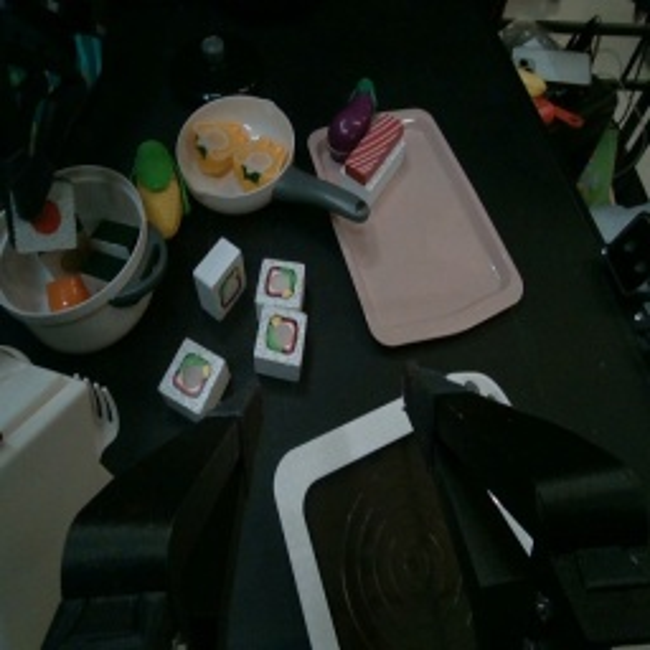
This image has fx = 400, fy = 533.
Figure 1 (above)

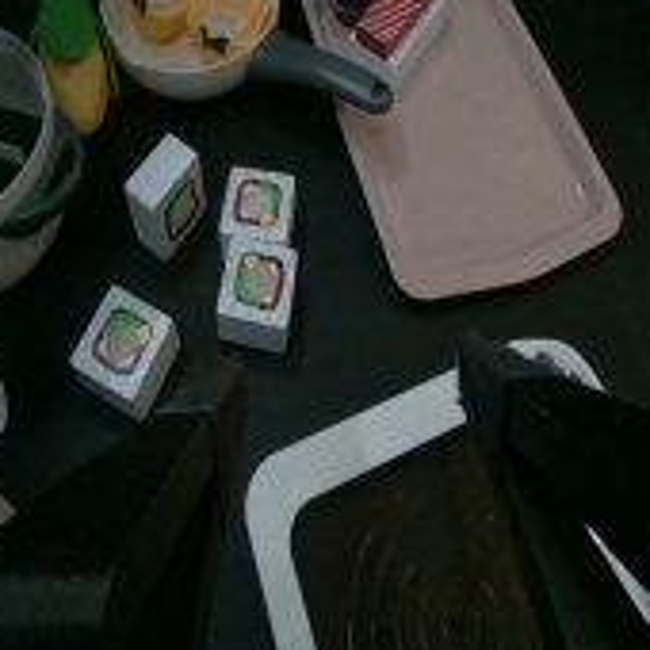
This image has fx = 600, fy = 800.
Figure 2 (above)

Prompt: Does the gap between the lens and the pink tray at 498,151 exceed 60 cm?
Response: no

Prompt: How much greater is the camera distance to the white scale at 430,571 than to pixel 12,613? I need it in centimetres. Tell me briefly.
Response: By about 23.6 cm.

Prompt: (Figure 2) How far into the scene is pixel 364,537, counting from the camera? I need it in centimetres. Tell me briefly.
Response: Depth: 31.3 cm.

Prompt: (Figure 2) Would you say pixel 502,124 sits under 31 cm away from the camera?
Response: no

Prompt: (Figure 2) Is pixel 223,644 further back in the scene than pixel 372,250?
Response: no

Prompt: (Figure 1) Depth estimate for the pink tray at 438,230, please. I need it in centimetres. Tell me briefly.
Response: Somewhere near 42.4 cm.

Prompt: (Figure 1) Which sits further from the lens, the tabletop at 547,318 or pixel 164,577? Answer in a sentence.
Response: It's the tabletop at 547,318.

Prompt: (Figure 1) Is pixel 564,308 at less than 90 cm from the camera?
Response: yes

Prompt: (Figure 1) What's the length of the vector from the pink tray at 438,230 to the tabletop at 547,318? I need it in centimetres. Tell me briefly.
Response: About 12.7 cm, straight-line.

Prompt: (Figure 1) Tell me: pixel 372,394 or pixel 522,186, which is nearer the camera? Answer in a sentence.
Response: I'd say pixel 372,394.

